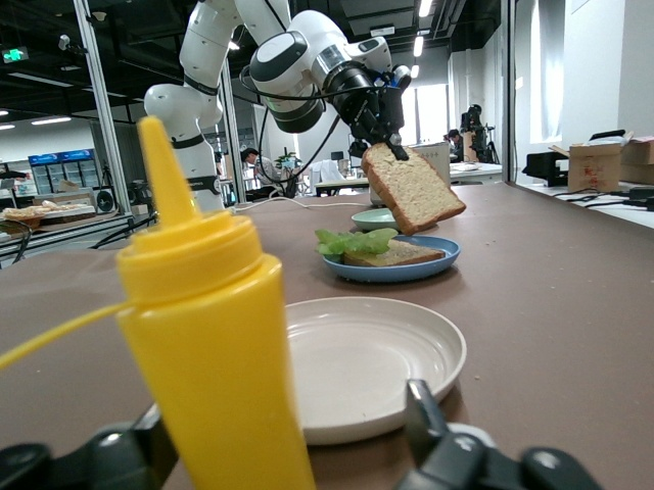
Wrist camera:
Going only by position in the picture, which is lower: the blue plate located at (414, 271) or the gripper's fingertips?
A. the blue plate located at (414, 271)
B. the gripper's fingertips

B.

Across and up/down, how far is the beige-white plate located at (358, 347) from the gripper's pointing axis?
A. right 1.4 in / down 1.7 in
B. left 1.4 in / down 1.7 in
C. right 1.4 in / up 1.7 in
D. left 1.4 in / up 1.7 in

A.

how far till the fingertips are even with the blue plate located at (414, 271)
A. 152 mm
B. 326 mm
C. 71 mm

B.

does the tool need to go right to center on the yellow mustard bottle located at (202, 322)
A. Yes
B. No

B.

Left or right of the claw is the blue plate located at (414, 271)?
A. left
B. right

B.

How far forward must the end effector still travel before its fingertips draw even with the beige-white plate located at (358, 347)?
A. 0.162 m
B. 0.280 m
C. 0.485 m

A.

